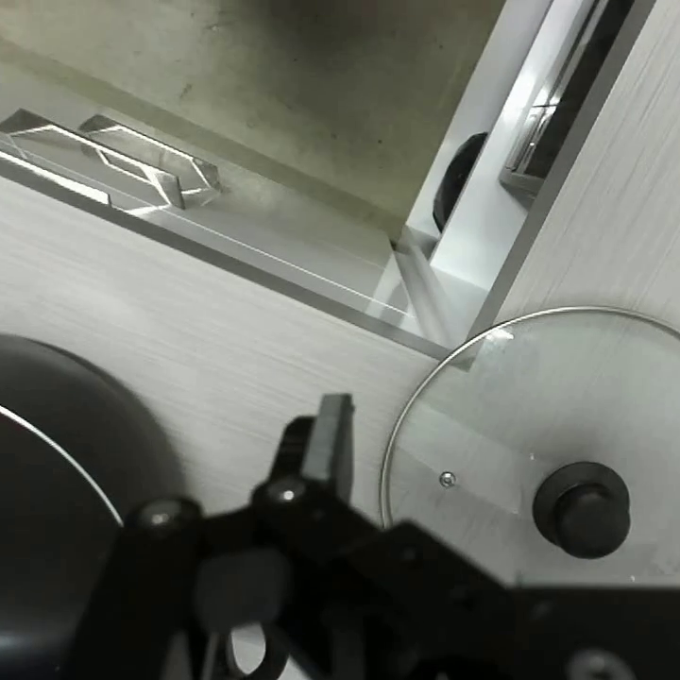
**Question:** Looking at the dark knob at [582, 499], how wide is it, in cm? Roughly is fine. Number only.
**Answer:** 6

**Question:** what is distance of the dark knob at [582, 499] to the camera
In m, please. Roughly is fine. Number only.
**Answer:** 0.42

